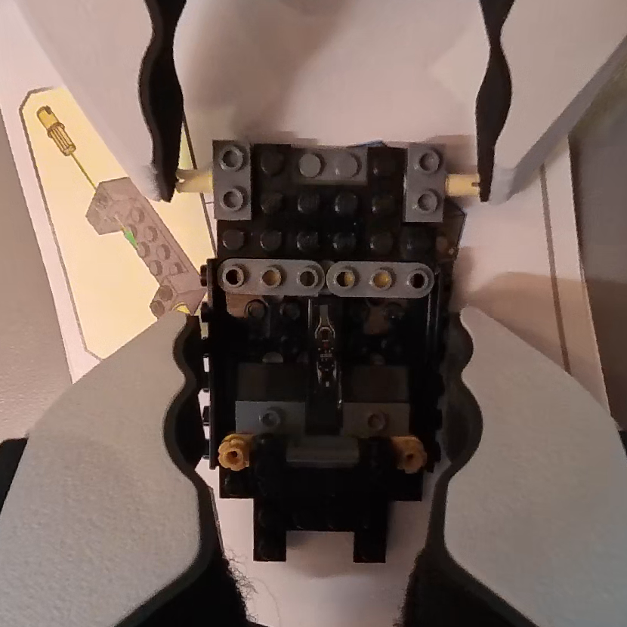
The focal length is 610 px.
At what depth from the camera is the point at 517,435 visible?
89mm

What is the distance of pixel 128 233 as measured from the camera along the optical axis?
15.2 centimetres

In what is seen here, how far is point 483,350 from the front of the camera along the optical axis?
10.9 centimetres

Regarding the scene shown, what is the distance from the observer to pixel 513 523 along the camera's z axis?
75 millimetres

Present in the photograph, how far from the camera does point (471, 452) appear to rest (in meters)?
0.09

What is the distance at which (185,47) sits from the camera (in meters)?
0.15

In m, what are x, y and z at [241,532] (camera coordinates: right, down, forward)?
(-0.018, 0.056, 0.150)

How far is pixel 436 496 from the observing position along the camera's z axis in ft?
0.26

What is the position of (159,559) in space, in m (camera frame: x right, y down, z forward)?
(-0.019, 0.030, 0.071)

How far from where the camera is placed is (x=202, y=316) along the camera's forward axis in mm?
136

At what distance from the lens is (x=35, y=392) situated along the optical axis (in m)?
0.15
